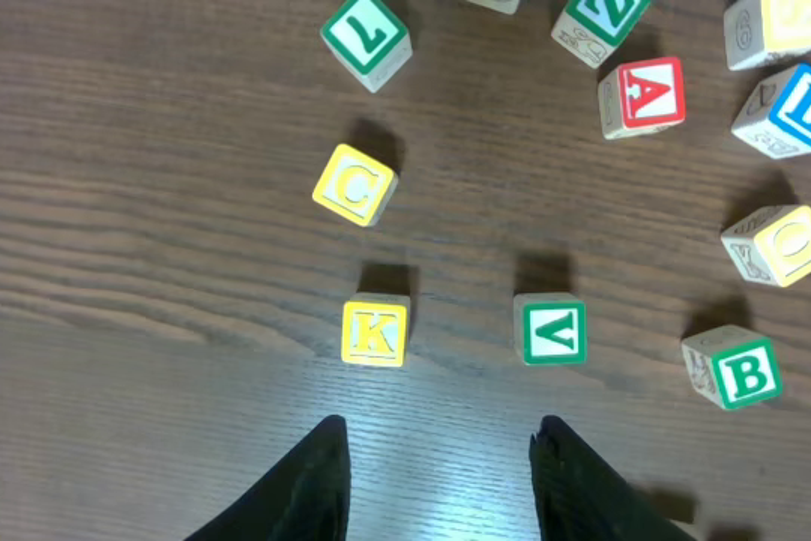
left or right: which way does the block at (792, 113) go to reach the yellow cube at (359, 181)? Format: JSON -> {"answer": "left"}
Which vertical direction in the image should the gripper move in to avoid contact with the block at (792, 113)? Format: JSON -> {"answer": "down"}
